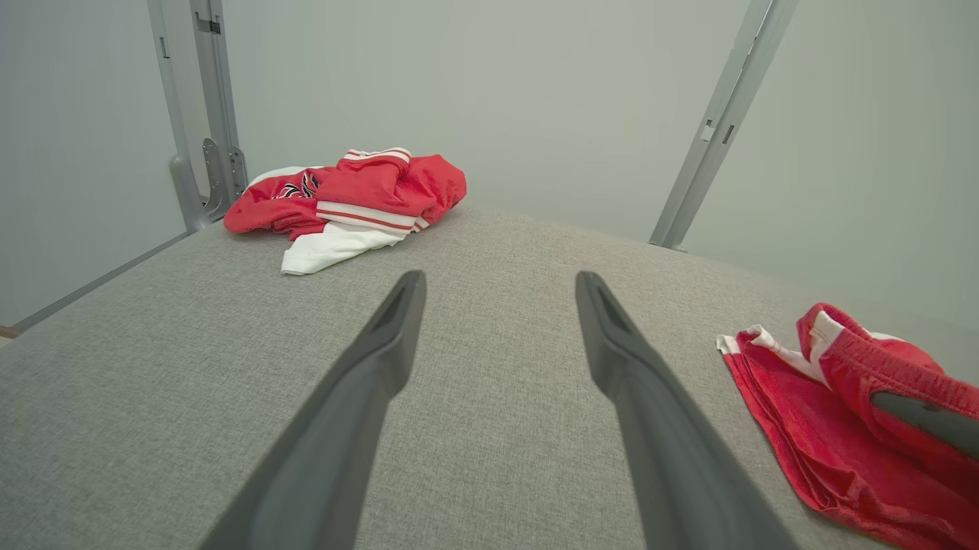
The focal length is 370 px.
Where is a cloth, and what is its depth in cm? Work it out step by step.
Pixel: (348, 207)
Edges: (267, 229), (464, 174)
Size in pixels = sqrt((464 - 267)^2 + (229 - 174)^2) = 205 px
True size ≈ 20.6 cm
Depth = focal length * true size / size in pixels = 370 * 20.6 / 205 = 37.2 cm
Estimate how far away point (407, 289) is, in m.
0.096
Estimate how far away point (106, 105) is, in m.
0.567
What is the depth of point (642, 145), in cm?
71.9
